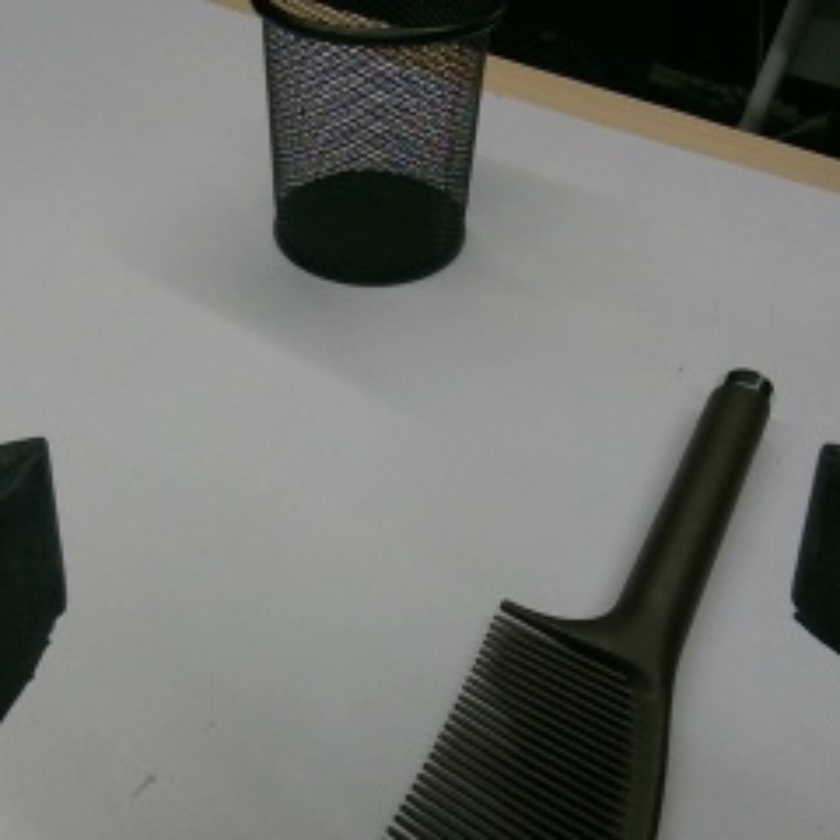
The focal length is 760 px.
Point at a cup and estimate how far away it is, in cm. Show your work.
Pixel: (376, 134)
Opposite edges: (271, 143), (474, 143)
Span in the image = 474 - 271 = 203 px
Actual span ≈ 7.6 cm
Distance from the camera = focal length * actual span / span in the image = 760 * 7.6 / 203 = 28.5 cm
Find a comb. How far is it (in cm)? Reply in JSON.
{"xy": [600, 659], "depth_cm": 18.7}
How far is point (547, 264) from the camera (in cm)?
32.0
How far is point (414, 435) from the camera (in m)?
0.251
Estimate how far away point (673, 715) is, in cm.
18.8
